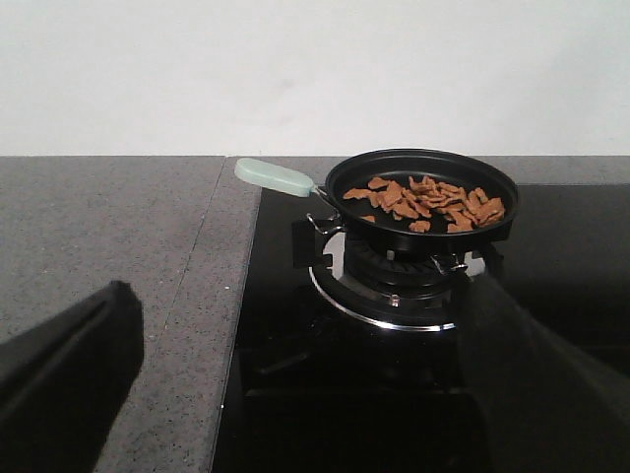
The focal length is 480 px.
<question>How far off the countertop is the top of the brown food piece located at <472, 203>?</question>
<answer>8.2 cm</answer>
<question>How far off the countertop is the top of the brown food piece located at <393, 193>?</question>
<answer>8.0 cm</answer>
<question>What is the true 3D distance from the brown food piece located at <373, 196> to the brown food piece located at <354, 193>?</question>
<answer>1.8 cm</answer>
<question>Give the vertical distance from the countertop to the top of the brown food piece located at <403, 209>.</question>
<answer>7.7 cm</answer>
